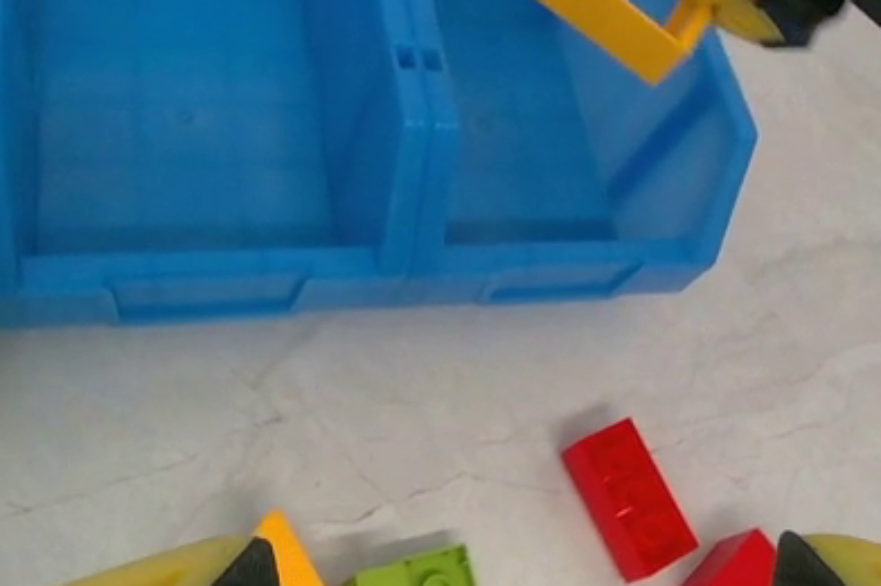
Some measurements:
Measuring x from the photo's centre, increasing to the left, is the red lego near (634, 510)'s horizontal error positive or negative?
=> Negative
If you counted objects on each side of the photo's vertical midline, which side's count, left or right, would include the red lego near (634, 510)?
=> Right
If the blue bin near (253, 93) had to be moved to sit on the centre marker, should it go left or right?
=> Right
